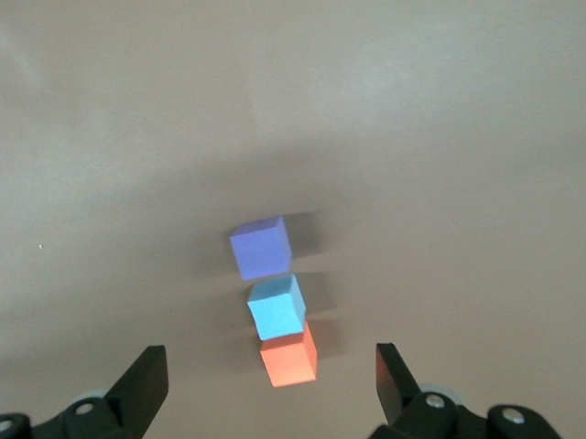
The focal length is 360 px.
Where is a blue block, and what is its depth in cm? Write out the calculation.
Pixel: (276, 301)
Edge pixels: (270, 280), (284, 335)
Size in the image = √((284 − 270)² + (335 − 280)²) = 57 px
Real size ≈ 7.8 cm
Distance = focal length × real size ÷ size in the image = 360 × 7.8 ÷ 57 = 49.3 cm
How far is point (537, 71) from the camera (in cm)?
41.1
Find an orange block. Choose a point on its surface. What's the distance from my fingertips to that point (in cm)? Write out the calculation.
Where the fingertips would meet: at (271, 349), depth ≈ 16.4 cm
Orange block: at (289, 356), depth ≈ 48.2 cm
Ahead = object depth − fingertip depth = 48.2 − 16.4 = 31.8 cm
Right of the fingertips ≈ 0.3 cm
Down from the fingertips ≈ 12.5 cm
Distance = √(ahead² + right² + down²) = √(31.8² + 0.3² + 12.5²) = 34.2 cm
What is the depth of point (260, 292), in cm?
48.3
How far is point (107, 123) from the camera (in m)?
0.474
